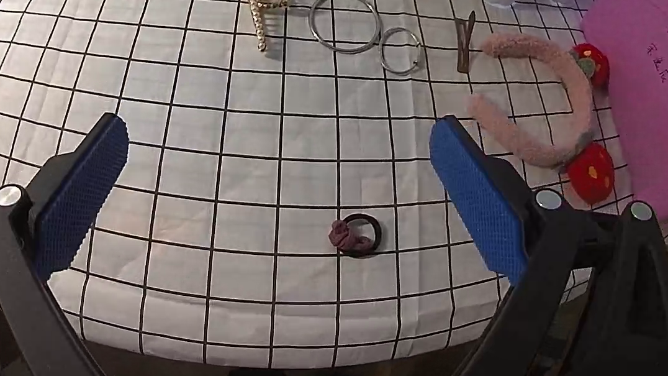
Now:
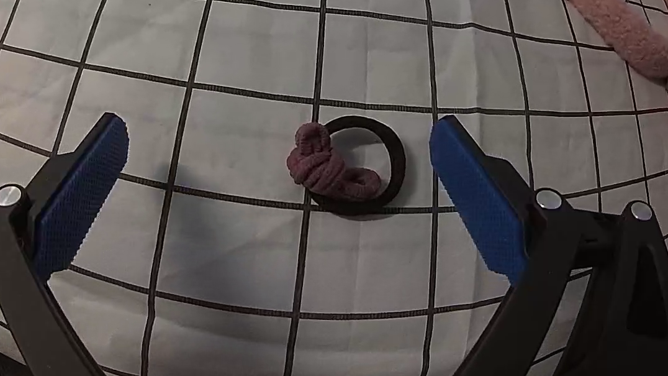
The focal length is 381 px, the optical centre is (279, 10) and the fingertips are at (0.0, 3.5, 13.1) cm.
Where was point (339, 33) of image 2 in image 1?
[348, 172]
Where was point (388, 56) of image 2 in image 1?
[371, 181]
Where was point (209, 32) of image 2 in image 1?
[283, 179]
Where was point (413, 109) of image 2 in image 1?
[384, 206]
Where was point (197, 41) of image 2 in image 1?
[277, 184]
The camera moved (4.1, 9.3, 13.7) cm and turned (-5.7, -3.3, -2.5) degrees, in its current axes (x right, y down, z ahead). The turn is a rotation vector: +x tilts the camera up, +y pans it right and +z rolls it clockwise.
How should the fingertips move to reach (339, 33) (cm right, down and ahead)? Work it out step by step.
In image 1: (348, 172)
Lens distortion: too large to triangulate
Depth by eye ≈ 14.9 cm
Right of the camera = (x − centre x) × depth ÷ focal length = (339 − 279) × 14.9 ÷ 381 = 2.3 cm
Down from the camera = (y − centre y) × depth ÷ focal length = (33 − 10) × 14.9 ÷ 381 = 0.9 cm
Offset = (right, down, depth) − fingertips = (2.3, 0.9, 14.9) − (0.0, 3.5, 13.1) = (2.3, -2.6, 1.8) cm
Between the fingers? no
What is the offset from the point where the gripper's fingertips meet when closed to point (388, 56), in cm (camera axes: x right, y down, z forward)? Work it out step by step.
In image 1: (371, 181)
Lens distortion: too large to triangulate
Depth by eye ≈ 14.5 cm
Right of the camera ≈ 4.3 cm
Down from the camera ≈ 1.8 cm
Offset = (right, down, depth) − fingertips = (4.3, 1.8, 14.5) − (0.0, 3.5, 13.1) = (4.3, -1.7, 1.4) cm
Between the fingers? no
